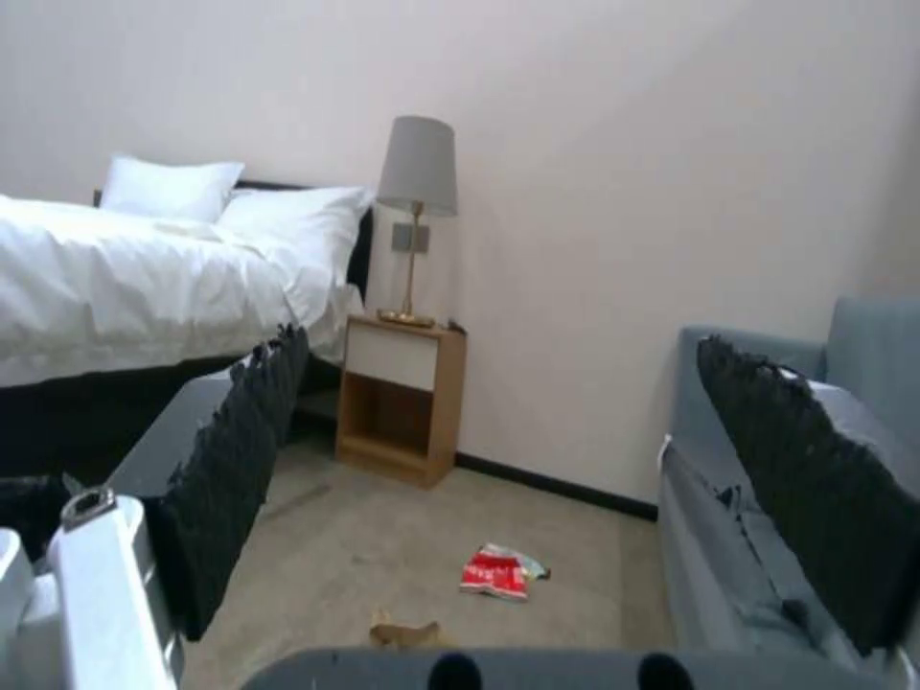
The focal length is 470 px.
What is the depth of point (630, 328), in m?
1.837
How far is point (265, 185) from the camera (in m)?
2.280
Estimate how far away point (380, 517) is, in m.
1.474
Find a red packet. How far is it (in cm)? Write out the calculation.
Pixel: (496, 576)
Endpoints: (462, 569), (525, 581)
Apparent size = sqrt((525 - 462)^2 + (581 - 569)^2) = 64 px
Physical size: about 16.3 cm
Distance from the camera = focal length * physical size / apparent size = 470 * 16.3 / 64 = 119.7 cm
